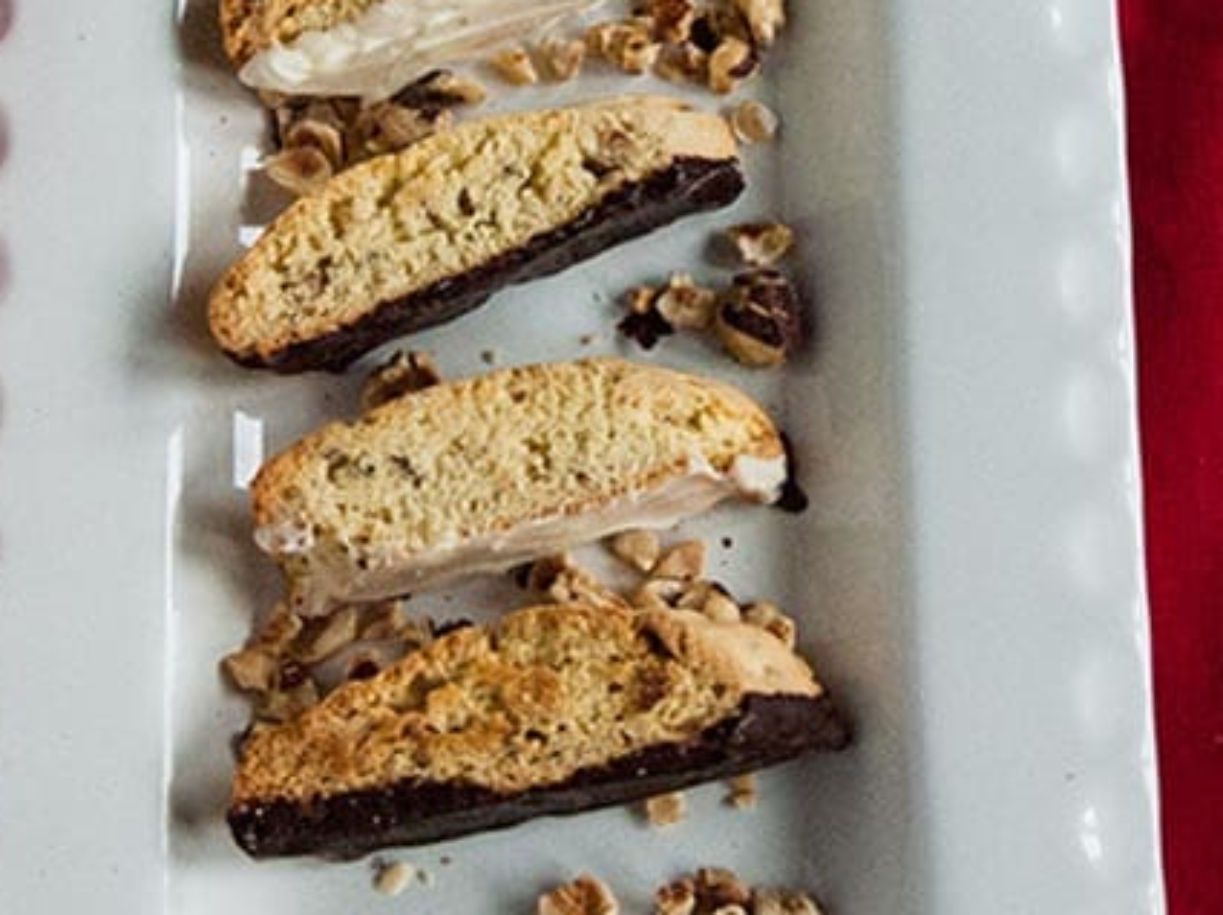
- lens-to-biscotti slice at (528, 726) distance: 0.781 m
- the white rectangular platter at (919, 418) observed depth: 0.793 m
- distance the biscotti slice at (528, 726) to the white rectangular platter at (919, 418): 0.079 m
- range to the spot at (41, 12): 0.800 m
- the spot at (297, 410) depth estimate: 0.806 m
- line length the spot at (804, 38) to the spot at (297, 410): 0.106 m
- est. distance the spot at (41, 12) to the spot at (1109, 677): 0.202 m
